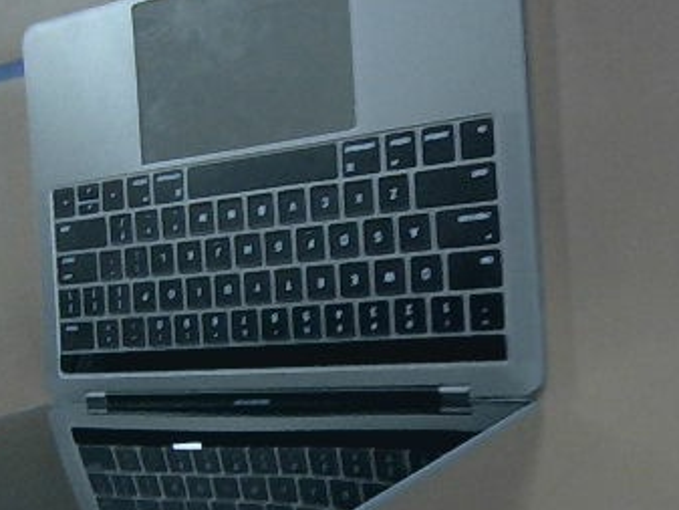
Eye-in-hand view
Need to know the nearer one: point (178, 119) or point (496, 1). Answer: point (496, 1)
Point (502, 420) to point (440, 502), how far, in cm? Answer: 8.2
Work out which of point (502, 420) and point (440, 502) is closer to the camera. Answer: point (502, 420)
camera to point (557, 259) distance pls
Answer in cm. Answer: 38.2
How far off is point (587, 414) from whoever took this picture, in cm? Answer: 37.1
